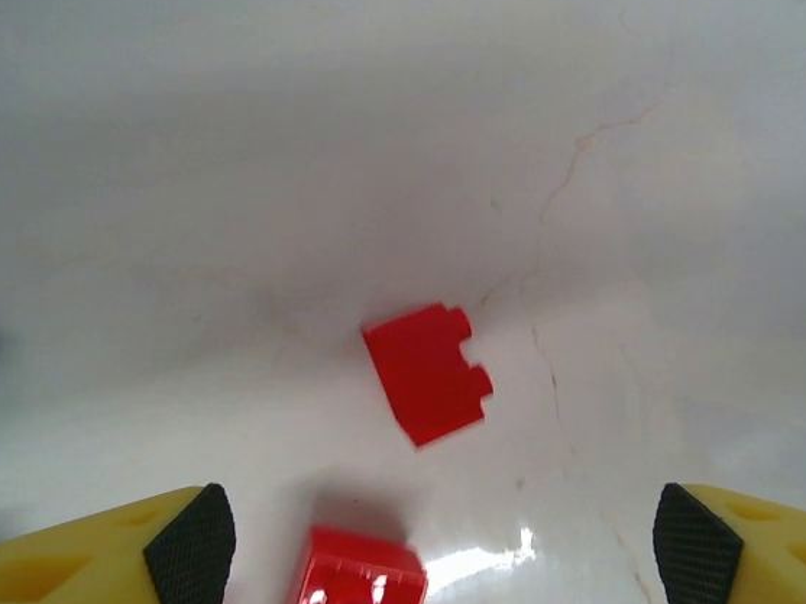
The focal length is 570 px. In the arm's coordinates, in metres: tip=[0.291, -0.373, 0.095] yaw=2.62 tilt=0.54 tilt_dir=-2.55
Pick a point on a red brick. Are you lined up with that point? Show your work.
Red brick: at (352, 596)
Going straight down, the gripper lands at: (375, 429)
Offset right in the image ≈ -0.009 m
Offset up in the image ≈ -0.038 m
Image right, in the arm's axes = (cos(yaw), sin(yaw)) = (cos(2.62), sin(2.62)) = (-0.867, 0.498)
Image up, in the arm's axes = (-sin(yaw), cos(yaw)) = (-0.498, -0.867)
Move = offset right × image right + offset up × image up = -0.009 × (-0.867, 0.498) + (-0.038) × (-0.498, -0.867) = (0.027, 0.028) m
New position = tip + move = (0.291, -0.373) + (0.027, 0.028) = (0.318, -0.345) m
Length of the move = √(0.027² + 0.028²) = 0.039 m
Lined up (within 0.02 m)? 0.039 ≥ 0.02, so no
